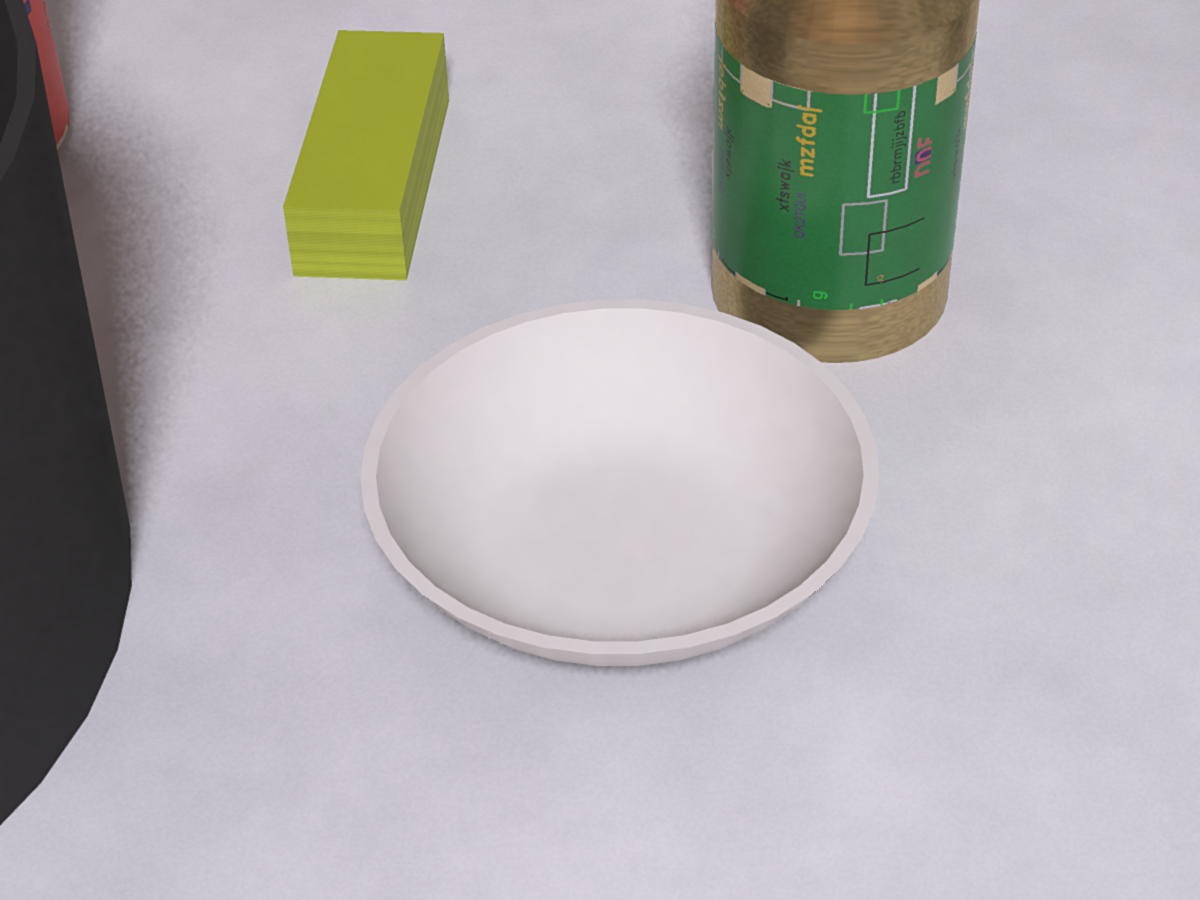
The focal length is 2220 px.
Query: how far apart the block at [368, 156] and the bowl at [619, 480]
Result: about 11.1 cm
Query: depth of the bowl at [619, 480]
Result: about 45.5 cm
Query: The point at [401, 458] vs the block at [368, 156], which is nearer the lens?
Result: the point at [401, 458]
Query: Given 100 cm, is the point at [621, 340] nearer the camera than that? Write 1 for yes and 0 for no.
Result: 1
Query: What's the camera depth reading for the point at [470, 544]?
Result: about 44.0 cm
